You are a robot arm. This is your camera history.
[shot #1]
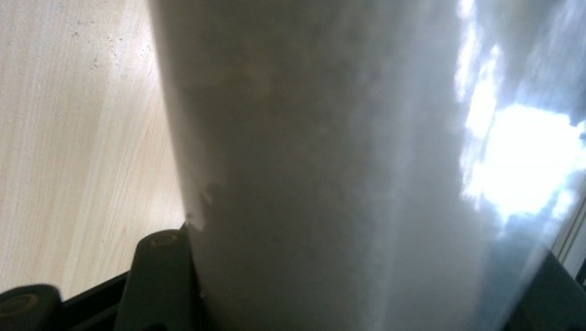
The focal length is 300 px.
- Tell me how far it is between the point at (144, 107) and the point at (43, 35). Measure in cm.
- The distance is about 5 cm.
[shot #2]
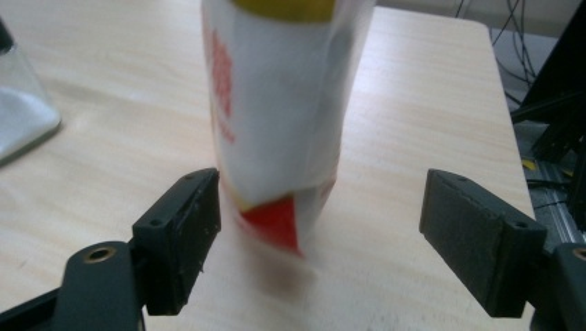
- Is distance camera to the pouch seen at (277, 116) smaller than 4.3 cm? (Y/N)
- N
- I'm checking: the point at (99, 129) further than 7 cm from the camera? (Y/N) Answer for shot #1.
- Y
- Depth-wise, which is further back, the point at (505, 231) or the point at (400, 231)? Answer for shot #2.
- It would be the point at (400, 231).
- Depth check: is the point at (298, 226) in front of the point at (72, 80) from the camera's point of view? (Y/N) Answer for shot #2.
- Y
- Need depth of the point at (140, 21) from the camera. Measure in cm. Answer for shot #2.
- 42 cm from the camera.
